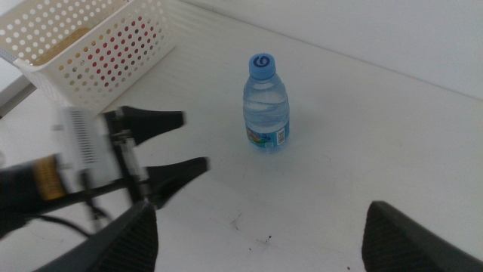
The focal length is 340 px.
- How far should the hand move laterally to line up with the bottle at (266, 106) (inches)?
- right by 1 inch
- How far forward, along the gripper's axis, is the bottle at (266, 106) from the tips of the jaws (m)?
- 0.33 metres
